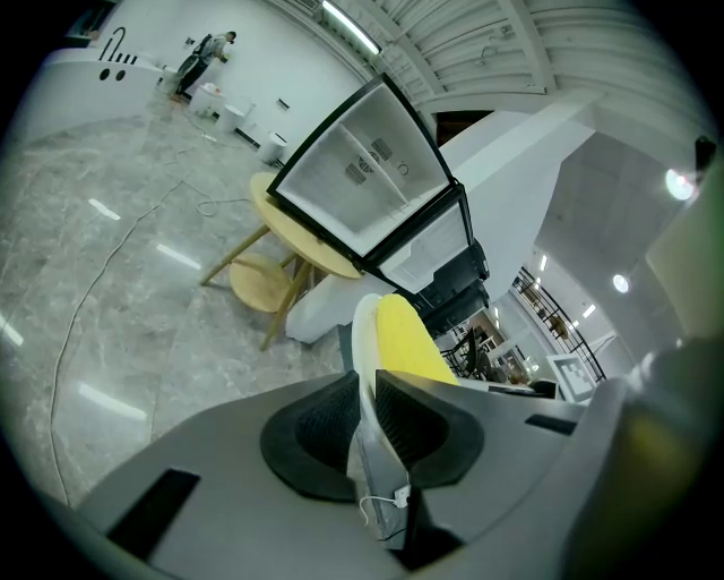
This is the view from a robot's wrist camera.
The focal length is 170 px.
Operator: Is the camera more than 0.3 m away from the surface at column 360, row 262?
Robot: Yep.
Operator: The surface at column 333, row 337 — depth in metres?
Robot: 1.048
Operator: How far is it from the surface at column 333, row 337 over to the surface at column 218, row 215 in metres?
Robot: 1.340
